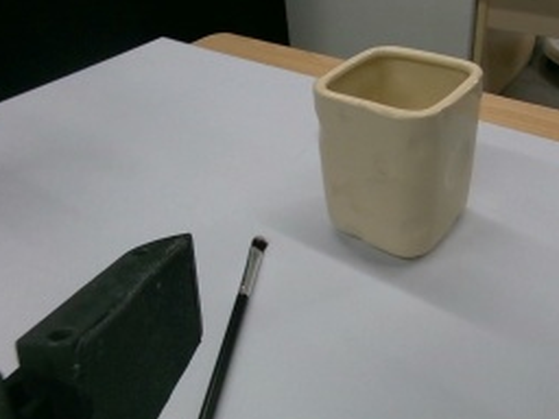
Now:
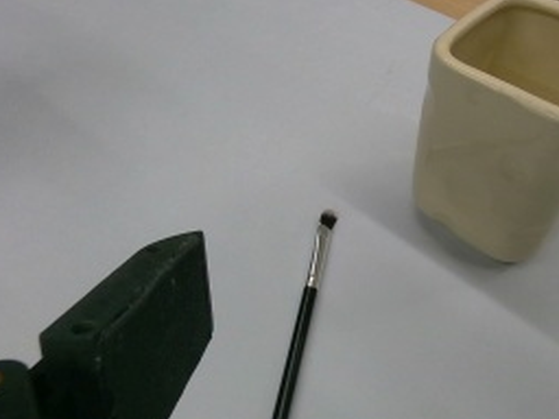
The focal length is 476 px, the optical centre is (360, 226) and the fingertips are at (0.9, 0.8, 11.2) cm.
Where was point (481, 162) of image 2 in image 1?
[363, 168]
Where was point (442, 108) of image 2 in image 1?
[329, 134]
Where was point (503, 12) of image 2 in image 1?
[374, 61]
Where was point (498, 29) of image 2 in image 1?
[376, 75]
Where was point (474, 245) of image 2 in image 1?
[380, 247]
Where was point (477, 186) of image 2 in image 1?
[366, 190]
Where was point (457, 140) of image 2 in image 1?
[345, 158]
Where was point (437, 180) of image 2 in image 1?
[341, 196]
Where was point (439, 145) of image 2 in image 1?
[334, 163]
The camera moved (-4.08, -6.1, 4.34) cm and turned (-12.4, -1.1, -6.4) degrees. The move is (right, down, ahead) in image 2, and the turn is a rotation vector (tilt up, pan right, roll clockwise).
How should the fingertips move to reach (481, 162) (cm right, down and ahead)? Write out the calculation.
In image 1: (363, 168)
Lens distortion: small
Without the rotation = (363, 168) rotated by (12.4, 1.1, 6.4) degrees = (385, 60)
Parallax in y = 60 - 162 = -102 px
Pixels from centre = 60 - 226 = -166 px
Depth = (focal length * move down - pixels from centre * move ahead) / parallax = (476 * (-6.1) - (-166) * 4.34) / (-102) = (-2903.6 - (-720.44)) / (-102) = -2183.16 / (-102) = 21.4 cm
Right of the camera = (x - centre x) * depth / focal length = (481 - 360) * 21.4 / 476 = 5.4 cm
Down from the camera = (y - centre y) * depth / focal length = (162 - 226) * 21.4 / 476 = -2.9 cm
Offset = (right, down, depth) - fingertips = (5.4, -2.9, 21.4) - (0.9, 0.8, 11.2) = (4.5, -3.7, 10.2) cm
Would the fingertips close on that exact spot? no
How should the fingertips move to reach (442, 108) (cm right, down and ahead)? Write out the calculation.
In image 1: (329, 134)
Lens distortion: small
Without the rotation = (329, 134) rotated by (12.4, 1.1, 6.4) degrees = (354, 18)
Parallax in y = 18 - 108 = -90 px
Pixels from centre = 18 - 226 = -208 px
Depth = (focal length * move down - pixels from centre * move ahead) / parallax = (476 * (-6.1) - (-208) * 4.34) / (-90) = (-2903.6 - (-902.72)) / (-90) = -2000.88 / (-90) = 22.2 cm
Right of the camera = (x - centre x) * depth / focal length = (442 - 360) * 22.2 / 476 = 3.8 cm
Down from the camera = (y - centre y) * depth / focal length = (108 - 226) * 22.2 / 476 = -5.5 cm
Offset = (right, down, depth) - fingertips = (3.8, -5.5, 22.2) - (0.9, 0.8, 11.2) = (2.9, -6.3, 11.0) cm
Would the fingertips close on that exact spot? no
